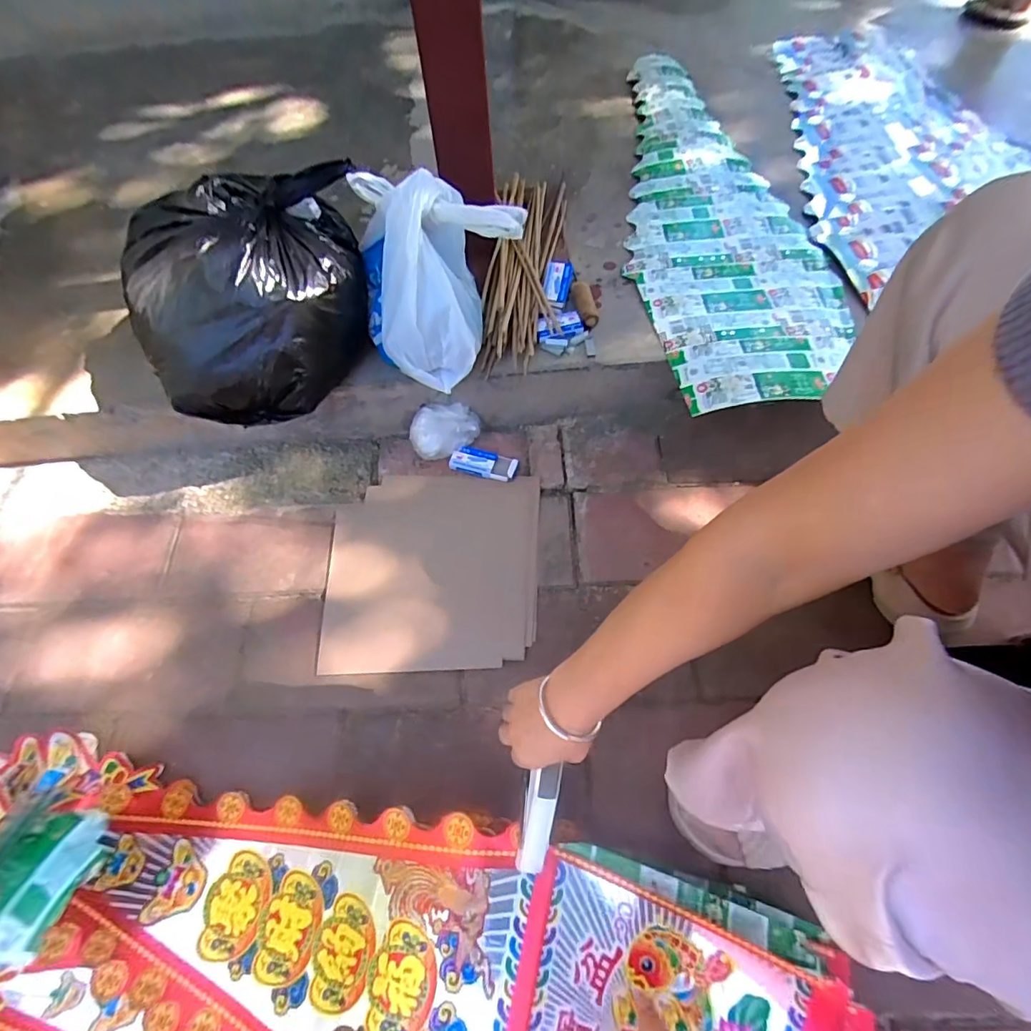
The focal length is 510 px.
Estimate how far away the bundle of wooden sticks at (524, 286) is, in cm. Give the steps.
Opposite edges: (539, 181), (522, 370)
True size: about 30.4 cm
Size in the image = sqrt((539 - 522)^2 + (370 - 181)^2) = 190 px
Distance from the camera = focal length * true size / size in the image = 510 * 30.4 / 190 = 81.6 cm
